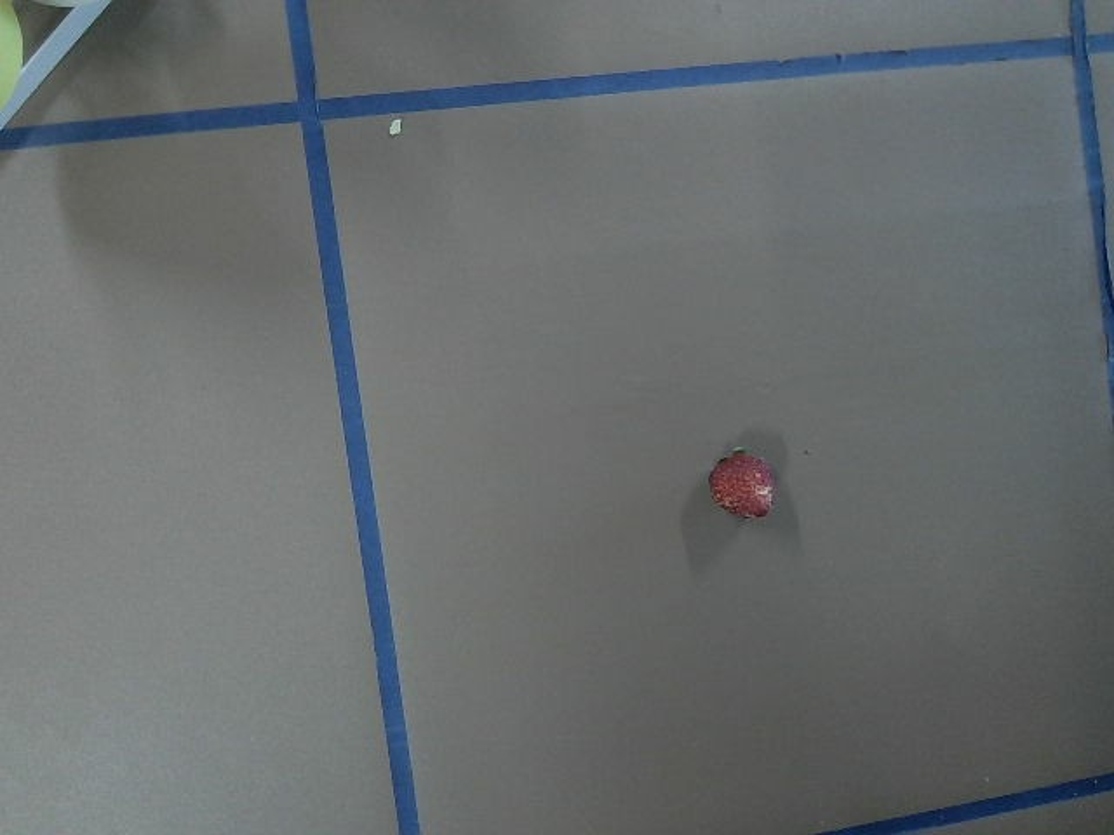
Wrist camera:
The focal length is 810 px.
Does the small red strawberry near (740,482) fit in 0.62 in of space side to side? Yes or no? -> No.
